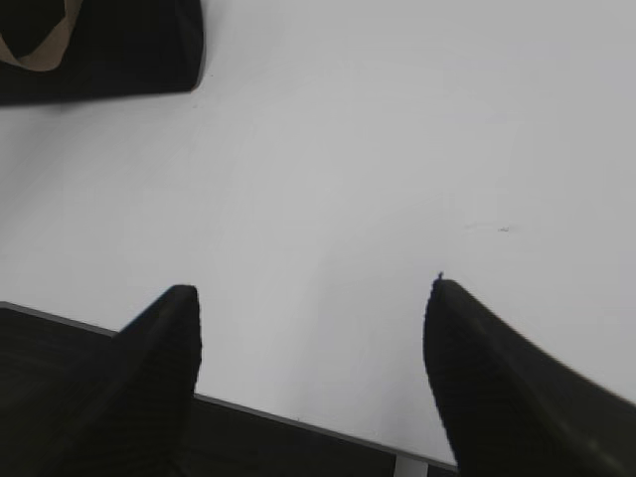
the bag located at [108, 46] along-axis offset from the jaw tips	0.338m
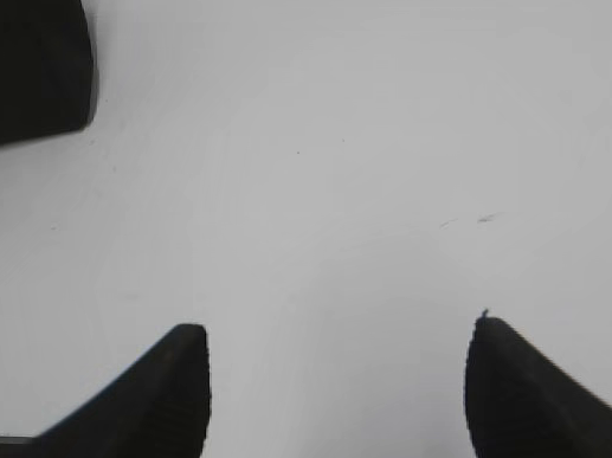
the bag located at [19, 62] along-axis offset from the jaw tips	0.308m
